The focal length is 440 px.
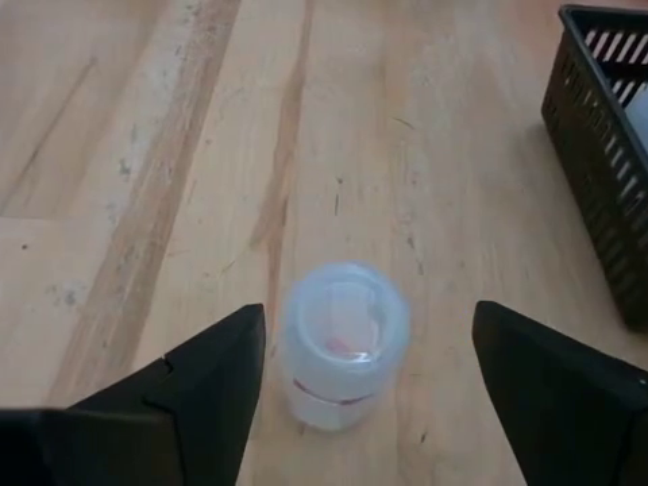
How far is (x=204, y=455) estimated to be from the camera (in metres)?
0.069

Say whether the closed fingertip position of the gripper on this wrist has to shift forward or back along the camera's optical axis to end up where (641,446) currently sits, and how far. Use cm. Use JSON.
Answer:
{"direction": "back", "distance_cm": 5.2}

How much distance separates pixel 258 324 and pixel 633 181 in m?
0.147

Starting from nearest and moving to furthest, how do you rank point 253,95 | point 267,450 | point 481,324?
point 481,324
point 267,450
point 253,95

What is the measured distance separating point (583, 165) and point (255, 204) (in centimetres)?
14.8

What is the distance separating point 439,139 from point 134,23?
0.642ft

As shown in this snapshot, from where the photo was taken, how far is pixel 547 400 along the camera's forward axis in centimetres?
7.6

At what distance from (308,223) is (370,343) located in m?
0.097

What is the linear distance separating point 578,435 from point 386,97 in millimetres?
209

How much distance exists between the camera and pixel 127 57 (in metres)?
0.251

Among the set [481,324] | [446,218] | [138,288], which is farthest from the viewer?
[446,218]

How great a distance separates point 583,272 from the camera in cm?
19.1

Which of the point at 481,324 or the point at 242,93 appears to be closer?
the point at 481,324

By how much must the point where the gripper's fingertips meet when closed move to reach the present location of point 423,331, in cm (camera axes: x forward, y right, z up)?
(6.3, 2.8, -1.5)

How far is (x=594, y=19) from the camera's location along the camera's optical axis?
0.206 m

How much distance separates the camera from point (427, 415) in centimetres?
15.4

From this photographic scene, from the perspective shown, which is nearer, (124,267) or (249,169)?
(124,267)

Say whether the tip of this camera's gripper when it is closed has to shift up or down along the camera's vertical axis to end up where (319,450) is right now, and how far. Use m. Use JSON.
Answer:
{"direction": "down", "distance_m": 0.049}

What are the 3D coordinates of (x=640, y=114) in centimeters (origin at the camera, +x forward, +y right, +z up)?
(18.8, 13.6, 5.5)

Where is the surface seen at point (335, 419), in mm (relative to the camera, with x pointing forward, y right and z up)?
(133, 3, -53)

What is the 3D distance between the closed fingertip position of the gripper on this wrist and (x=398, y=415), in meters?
0.062

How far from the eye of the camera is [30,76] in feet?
0.777

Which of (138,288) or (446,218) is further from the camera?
(446,218)

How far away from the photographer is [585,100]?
18.8cm

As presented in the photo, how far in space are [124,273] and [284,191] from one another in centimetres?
7.7

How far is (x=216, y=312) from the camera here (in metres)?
0.170

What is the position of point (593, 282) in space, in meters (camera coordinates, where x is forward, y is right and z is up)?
(0.189, 0.116, -0.017)
